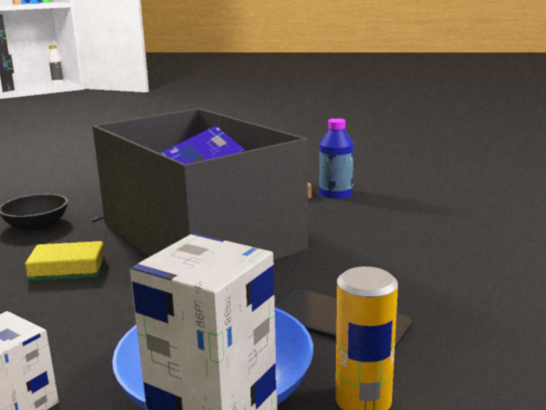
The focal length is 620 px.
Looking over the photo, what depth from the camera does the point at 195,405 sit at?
1.320 ft

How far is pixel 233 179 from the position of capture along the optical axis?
82.1 centimetres

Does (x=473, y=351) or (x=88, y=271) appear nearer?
(x=473, y=351)

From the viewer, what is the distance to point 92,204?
3.759 ft

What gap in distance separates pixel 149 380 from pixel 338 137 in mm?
762

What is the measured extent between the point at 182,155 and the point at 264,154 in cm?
14.7

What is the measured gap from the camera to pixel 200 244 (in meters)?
0.427

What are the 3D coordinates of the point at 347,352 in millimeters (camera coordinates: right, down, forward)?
(67, 132, 557)

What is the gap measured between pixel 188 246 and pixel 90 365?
313mm

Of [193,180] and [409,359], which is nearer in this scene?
[409,359]

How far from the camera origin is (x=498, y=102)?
1937mm

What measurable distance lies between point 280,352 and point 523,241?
485 mm

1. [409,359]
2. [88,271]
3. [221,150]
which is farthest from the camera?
[221,150]

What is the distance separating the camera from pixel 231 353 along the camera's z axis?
0.389 m

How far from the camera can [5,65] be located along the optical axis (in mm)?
2263

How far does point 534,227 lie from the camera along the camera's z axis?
99.7 cm

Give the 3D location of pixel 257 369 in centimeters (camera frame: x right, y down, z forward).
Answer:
(-1.1, 11.2, 42.1)
